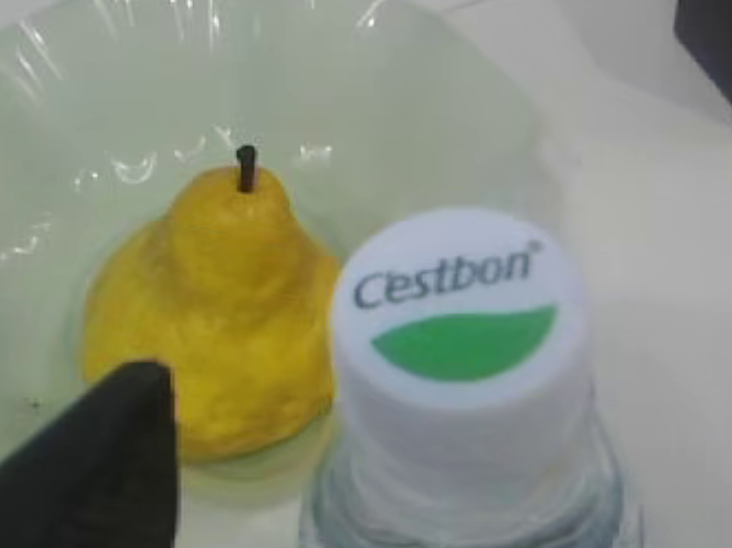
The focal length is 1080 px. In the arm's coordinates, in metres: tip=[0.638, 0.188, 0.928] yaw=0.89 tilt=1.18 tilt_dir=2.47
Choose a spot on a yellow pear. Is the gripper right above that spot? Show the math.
Yellow pear: pixel (215, 294)
Spot straight below the gripper: (462, 436)
Offset right in the picture ≈ -0.062 m
Offset up in the picture ≈ 0.103 m
Picture right, in the arm's axes = (cos(yaw), sin(yaw)) = (cos(0.89), sin(0.89)) = (0.629, 0.777)
Picture up, in the arm's axes = (-sin(yaw), cos(yaw)) = (-0.777, 0.629)
Move = offset right · picture right + offset up · picture up = -0.062 · (0.629, 0.777) + 0.103 · (-0.777, 0.629) = (-0.119, 0.017) m
Goal = tip + move = (0.638, 0.188) + (-0.119, 0.017) = (0.519, 0.205) m
Length of the move = √((-0.119)² + 0.017²) = 0.120 m
Lined up (within 0.02 m)? 0.120 ≥ 0.02, so no
